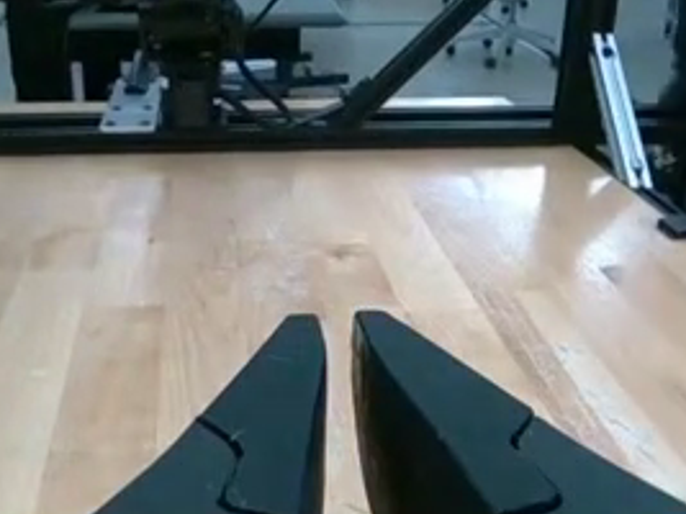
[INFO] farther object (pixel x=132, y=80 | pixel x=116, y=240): pixel x=132, y=80
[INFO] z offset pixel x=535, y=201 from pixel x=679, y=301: 14.3 centimeters
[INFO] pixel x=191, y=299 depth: 49.8 centimeters
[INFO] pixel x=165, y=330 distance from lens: 46.5 centimeters
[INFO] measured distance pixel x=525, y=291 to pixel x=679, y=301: 9.1 centimeters
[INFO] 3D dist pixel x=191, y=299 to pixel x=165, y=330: 3.7 centimeters
